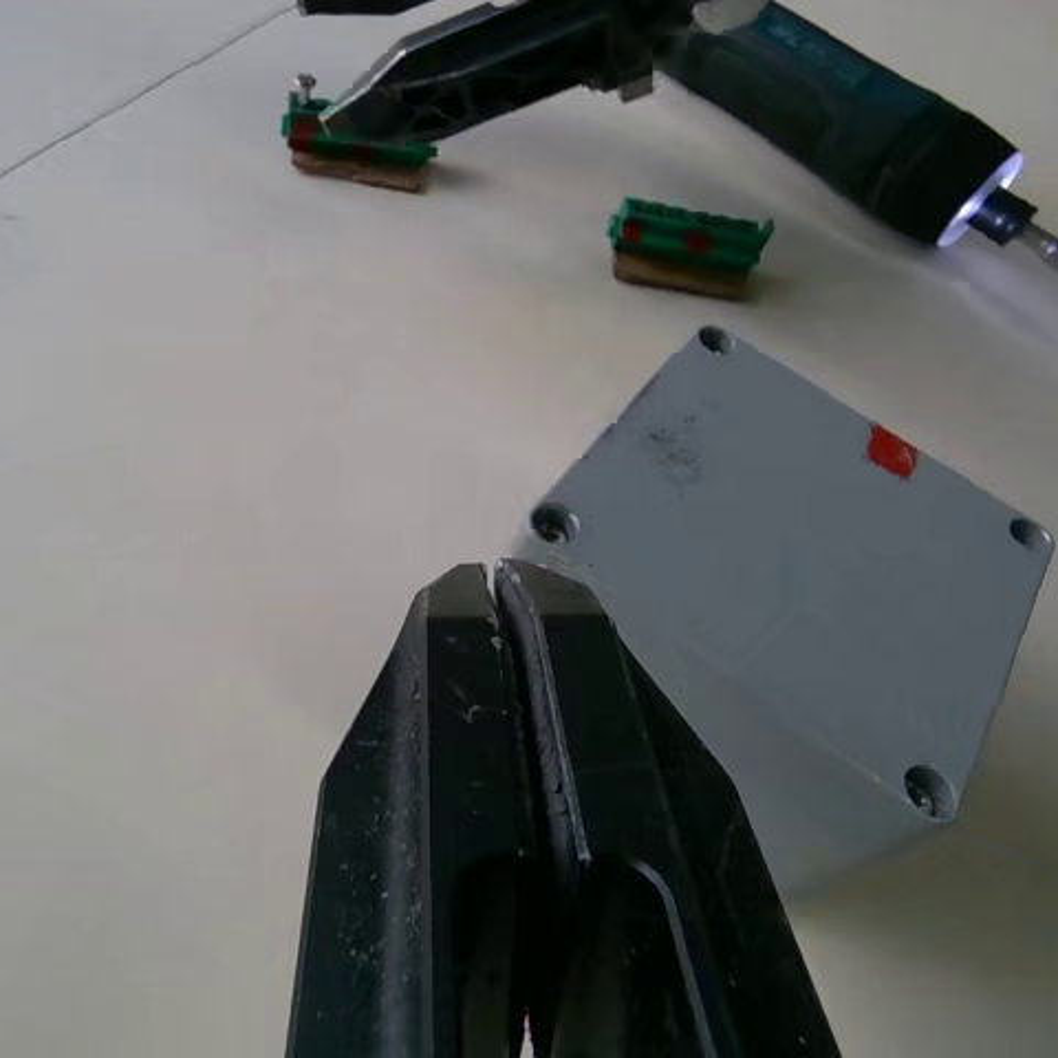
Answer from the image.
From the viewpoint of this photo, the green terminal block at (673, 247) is 261 mm away.
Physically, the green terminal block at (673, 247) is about 47 mm in length.
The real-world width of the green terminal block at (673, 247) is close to 22 mm.
